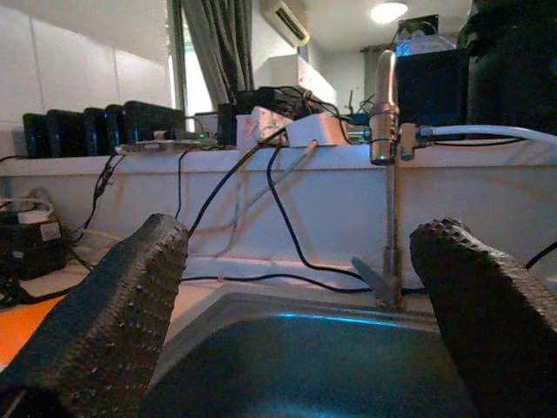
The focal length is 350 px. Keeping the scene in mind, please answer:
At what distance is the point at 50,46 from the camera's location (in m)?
0.93

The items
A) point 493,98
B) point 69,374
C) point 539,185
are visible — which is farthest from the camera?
point 493,98

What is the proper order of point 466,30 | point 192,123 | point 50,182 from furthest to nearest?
point 192,123 → point 50,182 → point 466,30

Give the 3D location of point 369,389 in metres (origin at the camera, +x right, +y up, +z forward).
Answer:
(0.126, -0.251, 0.480)

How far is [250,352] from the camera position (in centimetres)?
50.5

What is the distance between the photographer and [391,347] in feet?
1.53

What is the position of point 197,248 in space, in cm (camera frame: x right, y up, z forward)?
(-15.5, -7.9, 67.0)

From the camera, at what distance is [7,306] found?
56.9 centimetres

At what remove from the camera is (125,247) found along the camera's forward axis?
0.257ft

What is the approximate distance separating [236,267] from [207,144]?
0.776 ft

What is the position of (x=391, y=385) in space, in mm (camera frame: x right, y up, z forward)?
(152, -240, 469)

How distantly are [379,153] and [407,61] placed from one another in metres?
0.35

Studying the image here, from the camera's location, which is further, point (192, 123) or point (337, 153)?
point (192, 123)

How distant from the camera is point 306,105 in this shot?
57.9 cm

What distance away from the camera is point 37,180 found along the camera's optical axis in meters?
0.80

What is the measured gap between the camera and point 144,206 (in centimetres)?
68.7

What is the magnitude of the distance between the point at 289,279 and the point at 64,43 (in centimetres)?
92.2

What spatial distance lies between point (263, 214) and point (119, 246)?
0.52 metres

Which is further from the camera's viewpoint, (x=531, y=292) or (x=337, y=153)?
(x=337, y=153)

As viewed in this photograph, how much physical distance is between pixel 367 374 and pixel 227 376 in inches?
7.64

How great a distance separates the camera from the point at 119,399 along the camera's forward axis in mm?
62

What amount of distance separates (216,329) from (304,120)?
325 mm

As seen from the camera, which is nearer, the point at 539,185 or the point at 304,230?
the point at 539,185
